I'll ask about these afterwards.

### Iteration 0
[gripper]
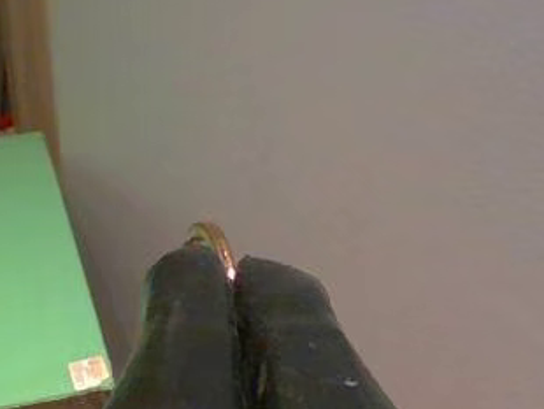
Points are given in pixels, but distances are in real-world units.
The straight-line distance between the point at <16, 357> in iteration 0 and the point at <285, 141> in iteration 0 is 8.8in.

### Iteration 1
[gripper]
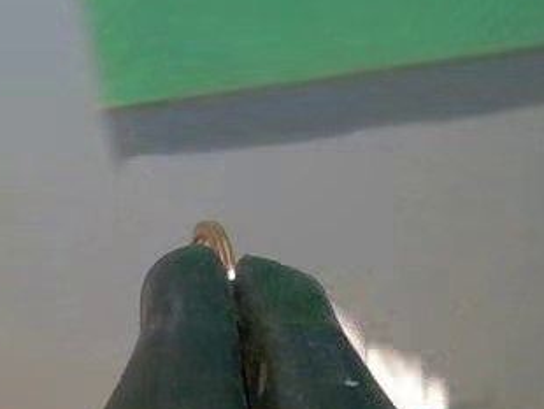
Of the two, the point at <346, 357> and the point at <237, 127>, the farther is the point at <237, 127>.
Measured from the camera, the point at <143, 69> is 17.7in away.
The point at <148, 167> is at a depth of 19.6in.
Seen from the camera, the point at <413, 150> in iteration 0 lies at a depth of 15.1in.
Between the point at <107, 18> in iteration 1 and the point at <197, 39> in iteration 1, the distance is 2.2in.
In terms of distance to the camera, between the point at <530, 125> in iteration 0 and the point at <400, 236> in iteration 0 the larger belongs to the point at <400, 236> in iteration 0.
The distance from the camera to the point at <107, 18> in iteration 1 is 16.9in.
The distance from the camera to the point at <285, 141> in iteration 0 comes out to 18.5in.
